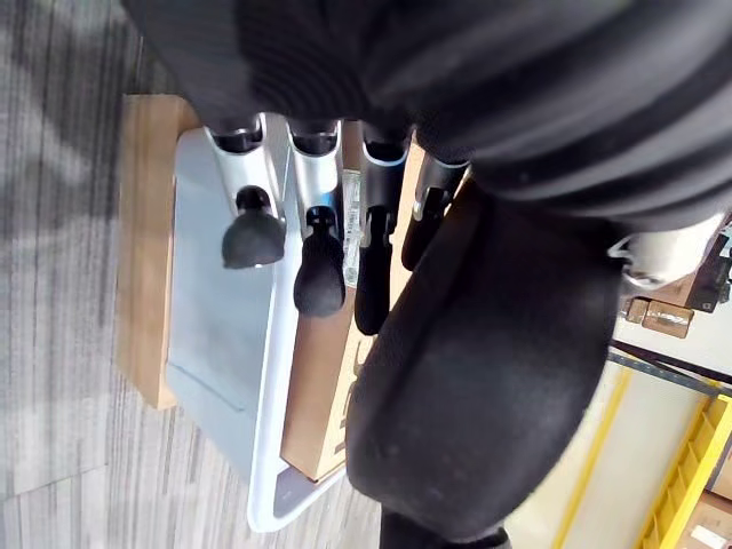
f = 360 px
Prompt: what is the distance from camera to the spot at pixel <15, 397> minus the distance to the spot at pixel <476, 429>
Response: With the spot at pixel <476, 429> set to zero depth, the spot at pixel <15, 397> sits at 495 millimetres.

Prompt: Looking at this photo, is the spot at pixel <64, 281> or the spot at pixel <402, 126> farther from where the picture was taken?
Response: In this photo, of the spot at pixel <64, 281> and the spot at pixel <402, 126>, the more distant one is the spot at pixel <64, 281>.

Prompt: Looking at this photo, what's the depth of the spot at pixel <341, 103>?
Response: Relative to the camera, the spot at pixel <341, 103> sits at a depth of 72 millimetres.

